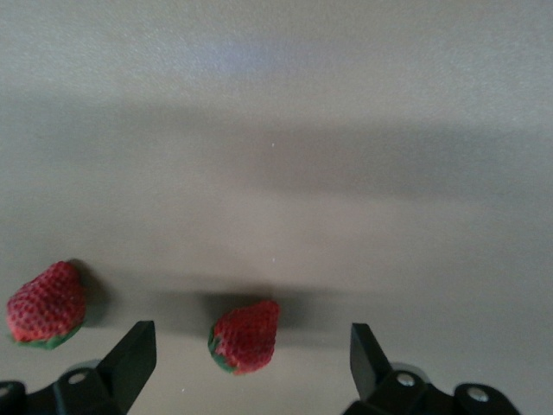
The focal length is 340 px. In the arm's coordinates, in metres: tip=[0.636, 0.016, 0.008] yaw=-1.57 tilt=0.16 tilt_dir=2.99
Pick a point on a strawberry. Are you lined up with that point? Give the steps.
Strawberry: at (246, 335)
Spot straight below the gripper: (256, 330)
Gap right in the picture ~ -0.004 m
Gap up in the picture ~ 0.004 m
Picture right, in the arm's axes = (cos(yaw), sin(yaw)) = (cos(-1.57), sin(-1.57)) = (0.001, -1.000)
Picture up, in the arm's axes = (-sin(yaw), cos(yaw)) = (1.000, 0.001)
Move = gap right * picture right + gap up * picture up = -0.004 * (0.001, -1.000) + 0.004 * (1.000, 0.001) = (0.004, 0.004) m
New position = tip + move = (0.636, 0.016) + (0.004, 0.004) = (0.640, 0.020) m
Length of the move = sqrt(0.004**2 + 0.004**2) = 0.006 m
Lined up (within 0.02 m)? 0.006 < 0.02, so yes
